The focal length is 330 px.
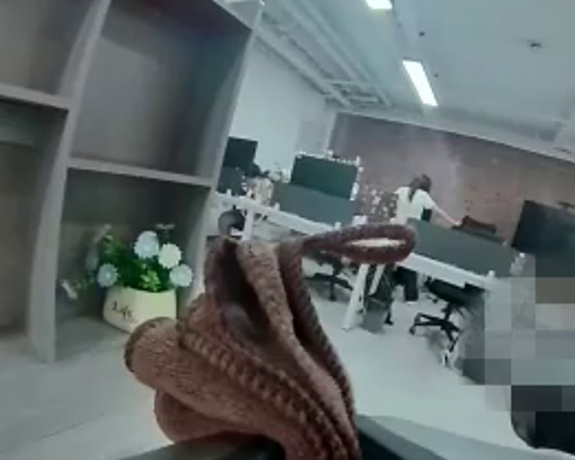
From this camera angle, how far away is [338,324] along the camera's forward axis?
2666 millimetres

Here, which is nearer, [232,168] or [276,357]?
[276,357]

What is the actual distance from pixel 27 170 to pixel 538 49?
375.9 cm

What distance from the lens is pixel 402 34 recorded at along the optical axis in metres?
3.198

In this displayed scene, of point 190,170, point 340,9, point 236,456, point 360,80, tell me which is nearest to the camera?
point 236,456

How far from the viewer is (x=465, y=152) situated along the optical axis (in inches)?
172.30

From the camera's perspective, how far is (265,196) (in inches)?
125.73

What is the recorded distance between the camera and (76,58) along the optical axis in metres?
0.354

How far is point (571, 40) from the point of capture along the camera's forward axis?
82.37 inches

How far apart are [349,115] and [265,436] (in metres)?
5.615

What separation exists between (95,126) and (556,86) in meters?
4.231

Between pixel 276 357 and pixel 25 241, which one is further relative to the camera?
pixel 25 241

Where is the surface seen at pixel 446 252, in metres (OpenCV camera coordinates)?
(1.157, 0.154, 2.261)

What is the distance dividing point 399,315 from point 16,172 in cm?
333.1

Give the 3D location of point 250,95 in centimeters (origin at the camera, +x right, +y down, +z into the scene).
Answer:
(-46.4, -161.8, 389.8)

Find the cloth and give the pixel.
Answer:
[272,375]

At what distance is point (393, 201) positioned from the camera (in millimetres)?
2829

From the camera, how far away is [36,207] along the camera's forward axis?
40.2cm
